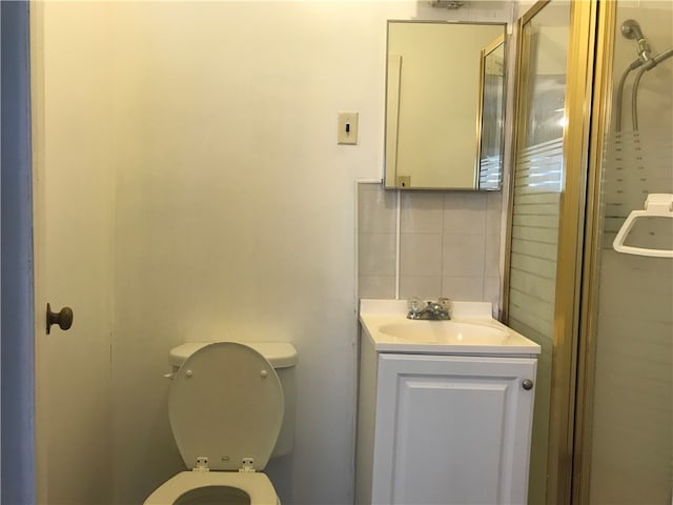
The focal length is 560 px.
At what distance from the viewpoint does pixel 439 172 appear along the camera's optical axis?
1.99 m

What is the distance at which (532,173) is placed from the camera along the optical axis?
73.0 inches

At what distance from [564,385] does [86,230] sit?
60.6 inches

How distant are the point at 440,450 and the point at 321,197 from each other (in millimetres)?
931

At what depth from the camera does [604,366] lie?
1.59m

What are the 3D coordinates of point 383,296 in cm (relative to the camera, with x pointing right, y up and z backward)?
(17, -16, -202)

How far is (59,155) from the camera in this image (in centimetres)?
158

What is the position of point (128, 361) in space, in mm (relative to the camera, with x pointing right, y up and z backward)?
(-750, -393, -2016)

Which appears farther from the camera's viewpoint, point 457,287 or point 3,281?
point 457,287

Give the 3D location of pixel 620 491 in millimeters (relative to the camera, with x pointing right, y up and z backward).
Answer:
(812, -683, -1593)

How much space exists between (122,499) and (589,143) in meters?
1.98

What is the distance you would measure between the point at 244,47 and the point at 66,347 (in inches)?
45.0

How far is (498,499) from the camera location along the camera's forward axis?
63.8 inches

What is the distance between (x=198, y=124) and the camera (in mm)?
1964

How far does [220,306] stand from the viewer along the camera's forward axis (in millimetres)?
2016

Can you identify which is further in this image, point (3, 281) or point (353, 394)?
point (353, 394)

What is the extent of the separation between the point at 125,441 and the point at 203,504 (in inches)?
20.0

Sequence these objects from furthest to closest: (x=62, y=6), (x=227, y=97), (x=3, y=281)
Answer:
(x=227, y=97) → (x=62, y=6) → (x=3, y=281)

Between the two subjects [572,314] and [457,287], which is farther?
[457,287]

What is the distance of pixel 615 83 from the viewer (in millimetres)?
1517

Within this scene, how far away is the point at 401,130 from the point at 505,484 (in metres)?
1.19

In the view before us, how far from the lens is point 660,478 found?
4.96 feet

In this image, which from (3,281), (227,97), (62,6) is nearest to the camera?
(3,281)
